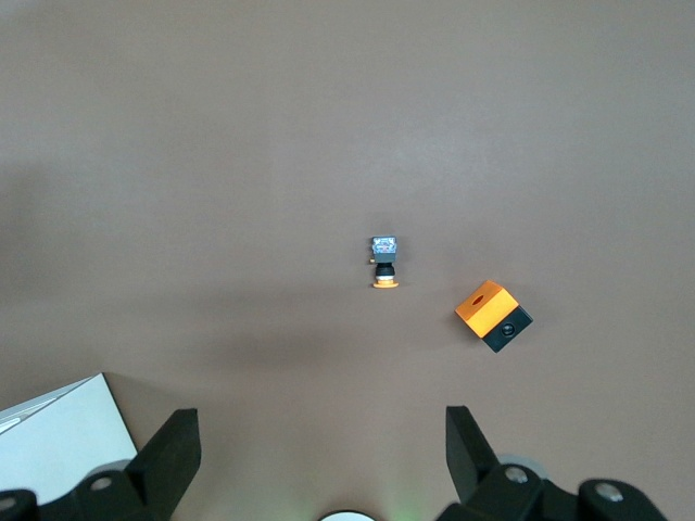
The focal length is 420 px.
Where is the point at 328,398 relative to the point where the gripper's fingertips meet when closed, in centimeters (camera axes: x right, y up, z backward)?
(-2.4, -16.3, -52.1)

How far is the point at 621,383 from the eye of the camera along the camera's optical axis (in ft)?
2.19

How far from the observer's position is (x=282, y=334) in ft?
2.20

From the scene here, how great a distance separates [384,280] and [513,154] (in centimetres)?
26.9

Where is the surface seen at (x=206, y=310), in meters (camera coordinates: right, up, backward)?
(-0.229, -0.078, -0.670)

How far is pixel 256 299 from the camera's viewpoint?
0.67 metres

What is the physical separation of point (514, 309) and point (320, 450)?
0.39 metres

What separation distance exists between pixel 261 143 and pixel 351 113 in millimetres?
143

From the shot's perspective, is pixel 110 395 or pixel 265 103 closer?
pixel 265 103

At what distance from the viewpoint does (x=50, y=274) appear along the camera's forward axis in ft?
2.19

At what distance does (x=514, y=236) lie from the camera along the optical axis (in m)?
0.64

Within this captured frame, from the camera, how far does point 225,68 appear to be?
62.0 cm

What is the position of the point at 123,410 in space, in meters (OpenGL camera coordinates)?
(-0.378, -0.248, -0.695)

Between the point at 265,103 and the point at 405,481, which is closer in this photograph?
the point at 265,103

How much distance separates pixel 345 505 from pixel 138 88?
0.75 metres

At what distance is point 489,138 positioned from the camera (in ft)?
2.05

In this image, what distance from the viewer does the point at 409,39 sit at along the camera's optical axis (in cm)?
60.7

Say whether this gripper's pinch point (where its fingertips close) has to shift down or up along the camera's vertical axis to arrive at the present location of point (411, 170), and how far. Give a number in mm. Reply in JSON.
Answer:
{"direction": "up", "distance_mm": 197}

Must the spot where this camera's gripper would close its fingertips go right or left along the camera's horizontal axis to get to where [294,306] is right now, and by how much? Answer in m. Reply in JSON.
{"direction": "left", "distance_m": 0.077}

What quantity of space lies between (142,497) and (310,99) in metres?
0.59

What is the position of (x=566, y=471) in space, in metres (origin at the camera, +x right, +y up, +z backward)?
(0.359, -0.348, -0.691)

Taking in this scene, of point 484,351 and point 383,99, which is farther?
point 484,351

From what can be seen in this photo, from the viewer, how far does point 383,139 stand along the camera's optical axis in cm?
62.8

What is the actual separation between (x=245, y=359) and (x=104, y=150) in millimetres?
393

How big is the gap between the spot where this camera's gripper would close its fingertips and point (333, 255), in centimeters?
49.5
